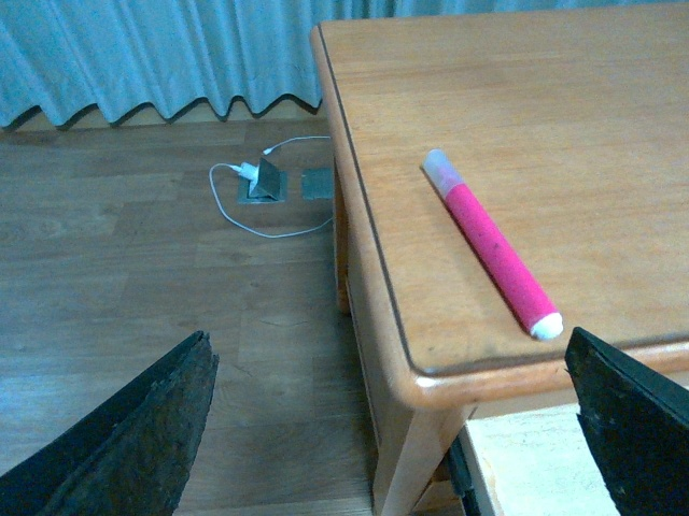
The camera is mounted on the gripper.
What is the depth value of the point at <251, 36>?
Close to 110.2cm.
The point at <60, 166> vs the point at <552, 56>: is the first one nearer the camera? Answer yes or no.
No
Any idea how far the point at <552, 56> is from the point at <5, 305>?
Roughly 101.1cm in a straight line.
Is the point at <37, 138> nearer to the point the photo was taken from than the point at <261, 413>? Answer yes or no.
No
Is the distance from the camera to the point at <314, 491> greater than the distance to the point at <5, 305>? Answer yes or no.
No
